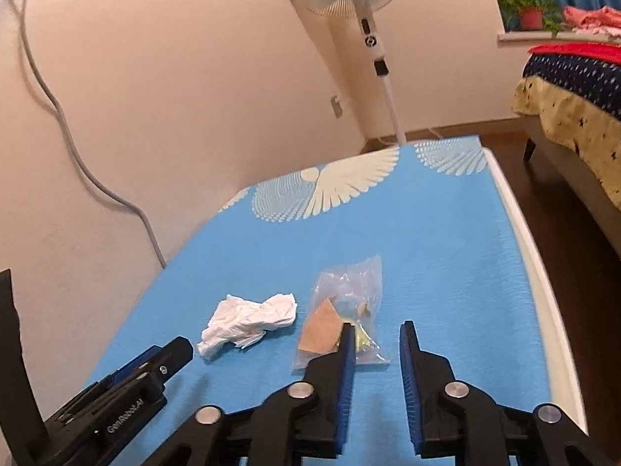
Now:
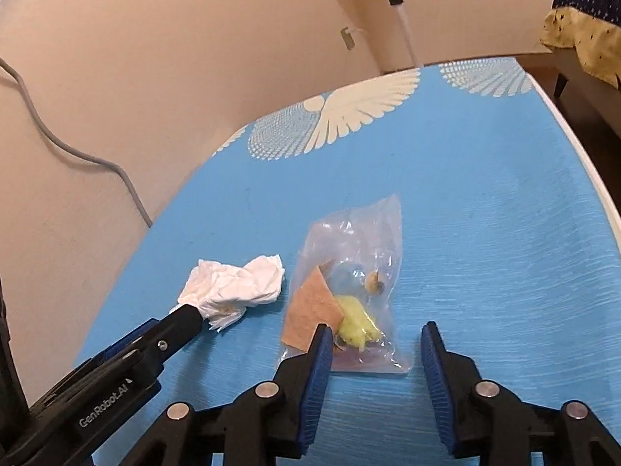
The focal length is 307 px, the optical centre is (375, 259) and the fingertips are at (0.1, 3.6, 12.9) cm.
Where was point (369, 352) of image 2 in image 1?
[359, 354]
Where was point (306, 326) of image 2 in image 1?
[321, 338]
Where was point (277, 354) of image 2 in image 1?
[291, 364]
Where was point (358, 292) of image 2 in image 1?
[353, 316]
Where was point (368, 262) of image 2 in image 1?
[360, 297]
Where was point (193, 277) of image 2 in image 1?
[221, 308]
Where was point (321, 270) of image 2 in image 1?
[330, 300]
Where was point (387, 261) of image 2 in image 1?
[372, 297]
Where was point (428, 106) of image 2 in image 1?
[404, 182]
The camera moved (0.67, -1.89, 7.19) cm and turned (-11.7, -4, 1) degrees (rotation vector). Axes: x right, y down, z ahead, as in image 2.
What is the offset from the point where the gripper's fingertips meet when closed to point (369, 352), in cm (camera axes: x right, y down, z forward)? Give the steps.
Match in image 1: (359, 354)
Lens distortion: small
Corrected for the turn = (359, 354) rotated by (11.7, 4, -1) degrees = (382, 289)
Parallax in y = 289 - 352 = -63 px
Pixels from centre = 289 - 259 = 30 px
Depth = (focal length * move down - pixels from centre * move ahead) / parallax = (307 * (-1.89) - 30 * 7.19) / (-63) = (-580.23 - 215.7) / (-63) = -795.93 / (-63) = 12.6 cm
Right of the camera = (x - centre x) * depth / focal length = (369 - 375) * 12.6 / 307 = -0.2 cm
Down from the camera = (y - centre y) * depth / focal length = (352 - 259) * 12.6 / 307 = 3.8 cm
Offset = (right, down, depth) - fingertips = (-0.2, 3.8, 12.6) - (0.1, 3.6, 12.9) = (-0.3, 0.2, -0.3) cm
Between the fingers? yes
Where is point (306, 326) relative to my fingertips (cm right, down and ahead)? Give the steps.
Match in image 1: (321, 338)
Lens distortion: small
Corrected for the turn = (321, 338) rotated by (11.7, 4, -1) degrees = (345, 274)
Parallax in y = 274 - 326 = -52 px
Pixels from centre = 274 - 259 = 15 px
Depth = (focal length * move down - pixels from centre * move ahead) / parallax = (307 * (-1.89) - 15 * 7.19) / (-52) = (-580.23 - 107.85) / (-52) = -688.08 / (-52) = 13.2 cm
Right of the camera: about -3.1 cm
Down from the camera: about 3.0 cm
Offset = (right, down, depth) - fingertips = (-3.1, 3.0, 13.2) - (0.1, 3.6, 12.9) = (-3.2, -0.6, 0.3) cm
Between the fingers? maybe
